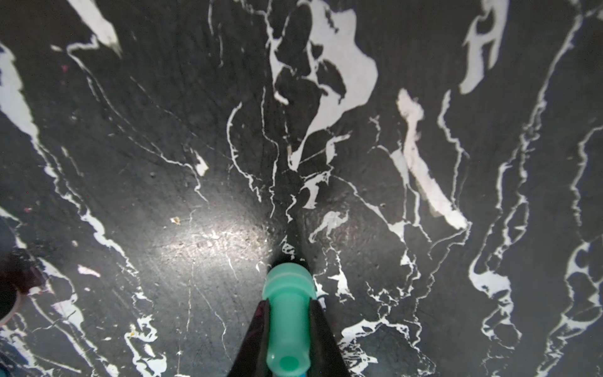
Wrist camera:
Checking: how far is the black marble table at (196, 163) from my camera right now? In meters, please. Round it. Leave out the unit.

0.09

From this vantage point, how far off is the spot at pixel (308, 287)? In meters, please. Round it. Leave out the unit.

0.10

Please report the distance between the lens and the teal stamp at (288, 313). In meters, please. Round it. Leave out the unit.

0.09

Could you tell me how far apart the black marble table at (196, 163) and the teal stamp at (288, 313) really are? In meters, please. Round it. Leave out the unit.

0.07

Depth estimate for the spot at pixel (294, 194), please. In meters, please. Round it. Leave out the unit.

0.10

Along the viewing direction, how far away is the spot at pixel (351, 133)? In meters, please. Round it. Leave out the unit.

0.09

